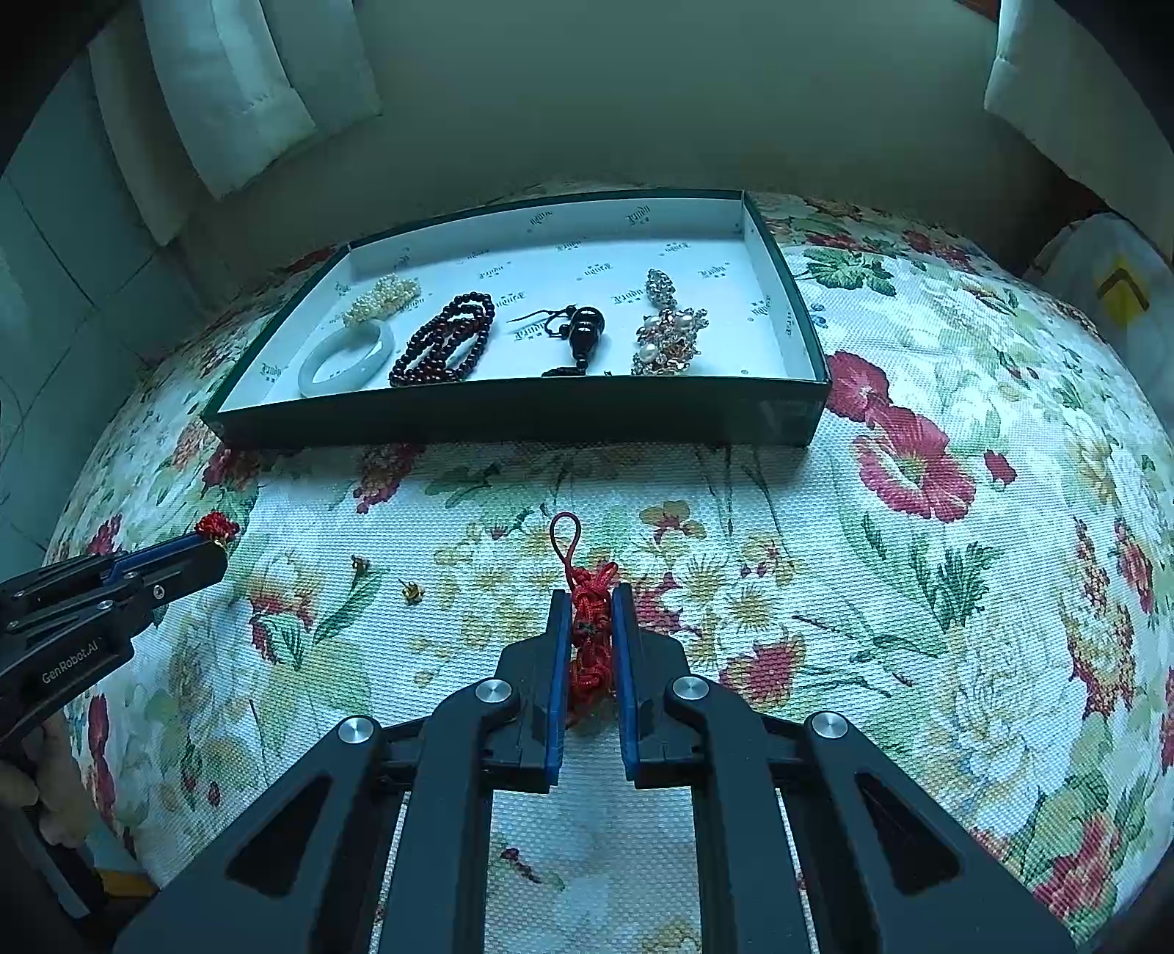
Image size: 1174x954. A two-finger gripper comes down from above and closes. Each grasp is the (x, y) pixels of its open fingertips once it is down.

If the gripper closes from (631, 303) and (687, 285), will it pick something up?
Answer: Yes

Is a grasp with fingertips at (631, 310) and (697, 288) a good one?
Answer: Yes

